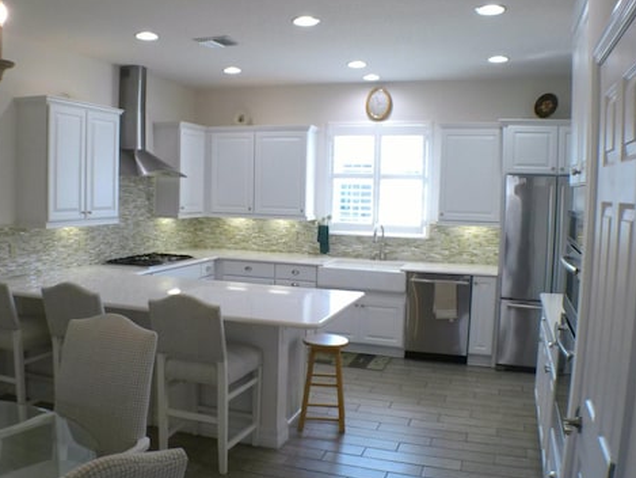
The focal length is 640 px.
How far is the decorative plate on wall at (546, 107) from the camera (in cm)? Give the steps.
Endpoints: (546, 93), (546, 118)
Actual size ~ 23.6 cm
Apparent size = 118 - 93 = 25 px
Depth = focal length * actual size / apparent size = 640 * 23.6 / 25 = 604.2 cm
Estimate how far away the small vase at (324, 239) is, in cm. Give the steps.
Endpoints: (323, 224), (323, 254)
Actual size ~ 31.3 cm
Apparent size = 254 - 224 = 30 px
Depth = focal length * actual size / apparent size = 640 * 31.3 / 30 = 667.7 cm
